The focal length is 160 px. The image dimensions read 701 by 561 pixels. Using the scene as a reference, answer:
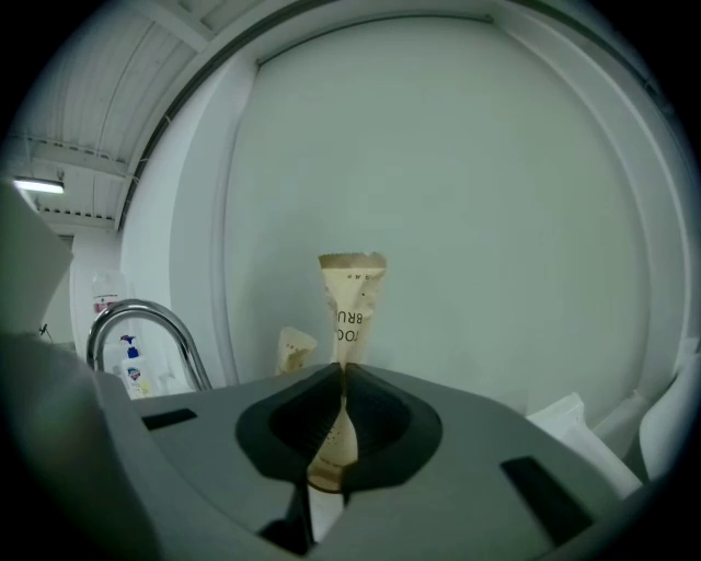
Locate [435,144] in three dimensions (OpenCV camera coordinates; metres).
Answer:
(0.185, -0.292, 0.265)

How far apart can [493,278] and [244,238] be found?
22.70 inches

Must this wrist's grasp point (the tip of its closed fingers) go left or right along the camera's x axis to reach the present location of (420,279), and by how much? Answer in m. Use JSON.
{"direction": "right", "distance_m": 0.135}

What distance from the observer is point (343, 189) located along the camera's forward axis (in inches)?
12.70

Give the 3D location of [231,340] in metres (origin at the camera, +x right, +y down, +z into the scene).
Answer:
(-0.342, 0.170, 0.418)

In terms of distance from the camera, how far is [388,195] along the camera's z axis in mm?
296

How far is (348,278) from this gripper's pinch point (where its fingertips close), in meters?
0.057

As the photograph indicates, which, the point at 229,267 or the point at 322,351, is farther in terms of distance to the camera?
the point at 229,267

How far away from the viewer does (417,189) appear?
0.279m

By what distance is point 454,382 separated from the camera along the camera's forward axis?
0.833ft

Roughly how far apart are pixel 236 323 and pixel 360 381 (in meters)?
0.460

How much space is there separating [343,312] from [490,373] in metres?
0.334

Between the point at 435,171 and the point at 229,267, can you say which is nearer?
the point at 435,171

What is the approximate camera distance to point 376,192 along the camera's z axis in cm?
30.3

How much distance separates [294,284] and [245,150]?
20.56 inches

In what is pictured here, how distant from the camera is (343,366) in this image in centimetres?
10.9

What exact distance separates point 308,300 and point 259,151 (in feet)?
1.634

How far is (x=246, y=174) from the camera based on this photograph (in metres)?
0.416

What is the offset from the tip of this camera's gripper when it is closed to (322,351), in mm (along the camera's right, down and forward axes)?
(-45, 90, 222)

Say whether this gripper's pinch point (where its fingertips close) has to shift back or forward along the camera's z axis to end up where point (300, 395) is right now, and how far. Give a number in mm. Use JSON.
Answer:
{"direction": "back", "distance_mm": 38}

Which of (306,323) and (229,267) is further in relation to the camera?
(229,267)

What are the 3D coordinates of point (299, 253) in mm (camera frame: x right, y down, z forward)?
(-105, -63, 350)

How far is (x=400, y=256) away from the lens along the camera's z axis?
0.950 ft

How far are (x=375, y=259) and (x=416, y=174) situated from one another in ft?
0.909

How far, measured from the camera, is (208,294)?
396 millimetres
